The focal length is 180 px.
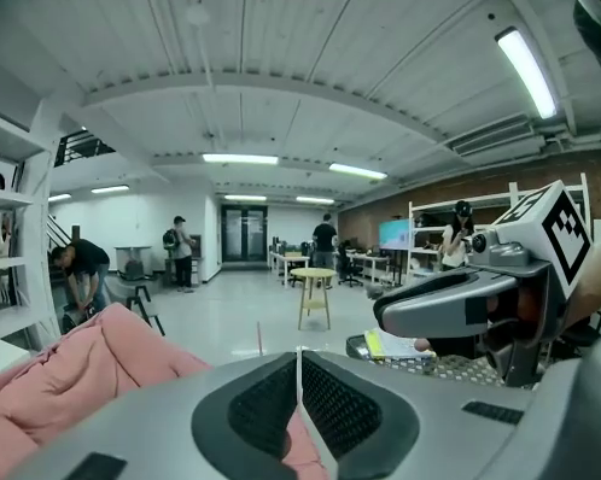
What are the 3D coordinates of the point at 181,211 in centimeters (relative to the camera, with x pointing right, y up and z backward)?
(-301.3, 77.0, -415.9)

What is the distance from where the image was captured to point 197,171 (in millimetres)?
4060

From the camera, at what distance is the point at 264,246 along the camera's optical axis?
572.5cm

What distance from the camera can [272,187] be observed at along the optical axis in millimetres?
5384

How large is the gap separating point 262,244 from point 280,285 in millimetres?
1811

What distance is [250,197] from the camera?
17.371 ft

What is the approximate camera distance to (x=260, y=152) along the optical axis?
3.481 m

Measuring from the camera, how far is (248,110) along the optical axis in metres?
2.227

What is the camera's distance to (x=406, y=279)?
369.3 cm

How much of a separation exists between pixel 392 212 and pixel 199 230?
16.685ft

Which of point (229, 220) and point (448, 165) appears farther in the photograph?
point (229, 220)

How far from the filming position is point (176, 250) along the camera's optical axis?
11.294ft

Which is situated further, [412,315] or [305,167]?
[305,167]

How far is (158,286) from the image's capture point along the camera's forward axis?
11.461 feet

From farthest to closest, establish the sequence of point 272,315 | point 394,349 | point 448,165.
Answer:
point 448,165
point 272,315
point 394,349

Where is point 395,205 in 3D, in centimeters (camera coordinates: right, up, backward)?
(253.6, 95.8, -457.0)

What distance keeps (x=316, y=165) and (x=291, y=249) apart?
77.40 inches

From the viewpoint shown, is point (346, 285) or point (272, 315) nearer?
point (272, 315)

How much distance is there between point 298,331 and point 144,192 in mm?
5016

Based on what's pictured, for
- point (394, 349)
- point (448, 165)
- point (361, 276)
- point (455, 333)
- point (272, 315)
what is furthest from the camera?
point (361, 276)

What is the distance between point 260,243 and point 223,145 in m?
3.329

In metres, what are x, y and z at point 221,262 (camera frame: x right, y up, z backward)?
(-2.655, -0.723, -5.782)

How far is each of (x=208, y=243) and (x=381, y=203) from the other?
197.27 inches
